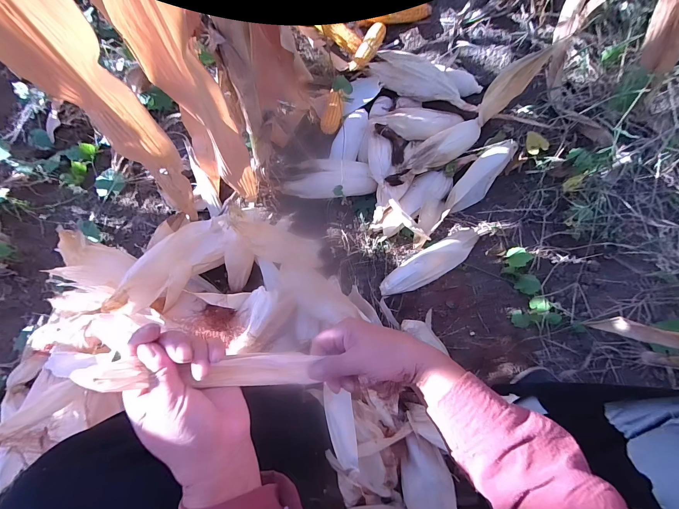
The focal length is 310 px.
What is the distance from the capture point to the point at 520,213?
66.9cm

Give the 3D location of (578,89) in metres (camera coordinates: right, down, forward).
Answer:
(0.580, -0.400, 0.744)

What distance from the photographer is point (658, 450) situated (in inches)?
11.38

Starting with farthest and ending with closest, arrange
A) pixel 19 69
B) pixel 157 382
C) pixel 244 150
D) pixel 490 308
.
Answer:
1. pixel 490 308
2. pixel 244 150
3. pixel 19 69
4. pixel 157 382

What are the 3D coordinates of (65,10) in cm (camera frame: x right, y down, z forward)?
(-26.6, -23.8, 29.8)

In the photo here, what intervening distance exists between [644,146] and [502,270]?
0.443 m

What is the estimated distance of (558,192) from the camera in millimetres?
633

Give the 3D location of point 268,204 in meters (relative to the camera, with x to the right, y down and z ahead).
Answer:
(-0.164, -0.116, 0.702)

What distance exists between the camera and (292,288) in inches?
22.30

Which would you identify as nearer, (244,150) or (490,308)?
(244,150)

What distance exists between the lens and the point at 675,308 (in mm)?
598

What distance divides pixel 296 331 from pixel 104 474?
1.084ft

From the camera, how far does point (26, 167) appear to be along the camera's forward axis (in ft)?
2.479

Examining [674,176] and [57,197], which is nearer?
[674,176]

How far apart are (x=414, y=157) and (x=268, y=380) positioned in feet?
1.848

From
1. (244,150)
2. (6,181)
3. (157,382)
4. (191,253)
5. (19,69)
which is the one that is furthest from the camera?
(6,181)

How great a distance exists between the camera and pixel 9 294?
698mm

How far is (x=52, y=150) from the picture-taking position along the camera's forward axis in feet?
2.598

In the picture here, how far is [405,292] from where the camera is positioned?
0.687 meters

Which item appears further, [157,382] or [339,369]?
[339,369]

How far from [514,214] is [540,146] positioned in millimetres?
152

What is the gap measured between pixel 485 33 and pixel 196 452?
1082mm

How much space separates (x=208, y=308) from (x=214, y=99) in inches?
13.94
